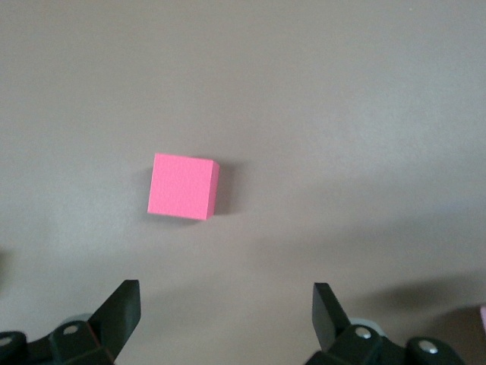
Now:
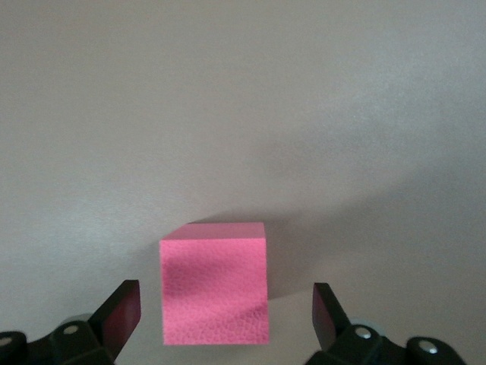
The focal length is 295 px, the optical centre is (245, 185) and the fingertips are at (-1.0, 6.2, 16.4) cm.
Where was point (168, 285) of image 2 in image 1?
[155, 178]
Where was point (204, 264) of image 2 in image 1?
[177, 171]
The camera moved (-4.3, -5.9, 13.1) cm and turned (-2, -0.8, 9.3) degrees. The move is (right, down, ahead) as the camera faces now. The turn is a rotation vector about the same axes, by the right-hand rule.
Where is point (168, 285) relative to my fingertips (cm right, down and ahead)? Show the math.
In image 1: (155, 178)
Lens distortion: small
Corrected for the turn = (155, 178) rotated by (2, 0.8, -9.3) degrees = (159, 182)
Shift in y = 182 − 285 = -103 px
Pixels from centre = 182 − 185 = -3 px
Depth = (focal length × move down − pixels from centre × move ahead) ÷ shift = (295 × (-5.9) − (-3) × 13.1) ÷ (-103) = (-1740.5 − (-39.3)) ÷ (-103) = -1701.2 ÷ (-103) = 16.5 cm
Right of the camera = (x − centre x) × depth ÷ focal length = (168 − 245) × 16.5 ÷ 295 = -4.3 cm
Down from the camera = (y − centre y) × depth ÷ focal length = (285 − 185) × 16.5 ÷ 295 = 5.6 cm
From the fingertips = (right, down, depth) − fingertips = (-4.3, 5.6, 16.5) − (-1.0, 6.2, 16.4) = (-3.3, -0.6, 0.1) cm
If I closed now, would that point be between the fingertips? maybe
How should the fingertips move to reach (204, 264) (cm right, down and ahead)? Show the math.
In image 1: (177, 171)
Lens distortion: small
Corrected for the turn = (177, 171) rotated by (2, 0.8, -9.3) degrees = (179, 172)
Shift in y = 172 − 264 = -92 px
Pixels from centre = 172 − 185 = -13 px
Depth = (focal length × move down − pixels from centre × move ahead) ÷ shift = (295 × (-5.9) − (-13) × 13.1) ÷ (-92) = (-1740.5 − (-170.3)) ÷ (-92) = -1570.2 ÷ (-92) = 17.1 cm
Right of the camera = (x − centre x) × depth ÷ focal length = (204 − 245) × 17.1 ÷ 295 = -2.4 cm
Down from the camera = (y − centre y) × depth ÷ focal length = (264 − 185) × 17.1 ÷ 295 = 4.6 cm
From the fingertips = (right, down, depth) − fingertips = (-2.4, 4.6, 17.1) − (-1.0, 6.2, 16.4) = (-1.4, -1.6, 0.7) cm
If I closed now, would that point be between the fingertips? maybe
